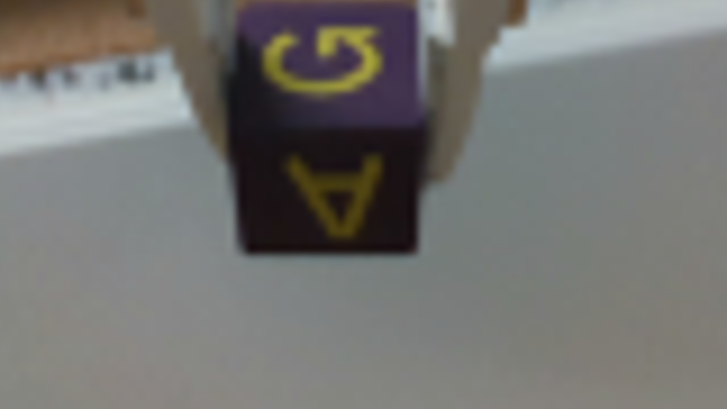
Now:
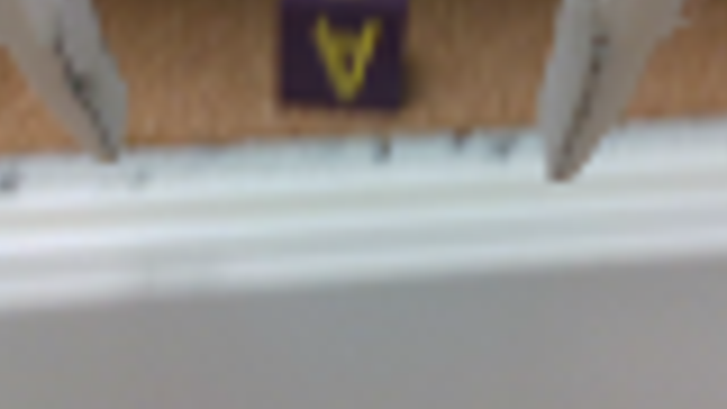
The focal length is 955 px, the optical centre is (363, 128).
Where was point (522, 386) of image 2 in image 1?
[526, 189]
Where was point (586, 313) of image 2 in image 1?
[568, 121]
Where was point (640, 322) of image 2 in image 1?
[618, 125]
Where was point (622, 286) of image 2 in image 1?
[597, 96]
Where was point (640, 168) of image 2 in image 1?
[614, 12]
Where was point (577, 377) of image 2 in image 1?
[572, 177]
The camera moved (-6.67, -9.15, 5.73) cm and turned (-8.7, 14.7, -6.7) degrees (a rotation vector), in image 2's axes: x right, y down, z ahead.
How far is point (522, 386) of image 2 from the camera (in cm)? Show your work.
Match in image 1: (526, 189)
Lens distortion: small
With the camera's turn undone = (526, 189) rotated by (8.7, -14.7, 6.7) degrees = (280, 47)
Shift in y = 47 - 386 = -339 px
Pixels from centre = 47 - 128 = -81 px
Depth = (focal length × move down - pixels from centre × move ahead) / shift = (955 × (-9.15) - (-81) × 5.73) / (-339) = (-8738.25 - (-464.13)) / (-339) = -8274.12 / (-339) = 24.4 cm
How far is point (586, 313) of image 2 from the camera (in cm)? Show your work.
Match in image 1: (568, 121)
Lens distortion: small
With the camera's turn undone = (568, 121) rotated by (8.7, -14.7, 6.7) degrees = (329, -14)
Shift in y = -14 - 313 = -327 px
Pixels from centre = -14 - 128 = -142 px
Depth = (focal length × move down - pixels from centre × move ahead) / shift = (955 × (-9.15) - (-142) × 5.73) / (-327) = (-8738.25 - (-813.66)) / (-327) = -7924.59 / (-327) = 24.2 cm
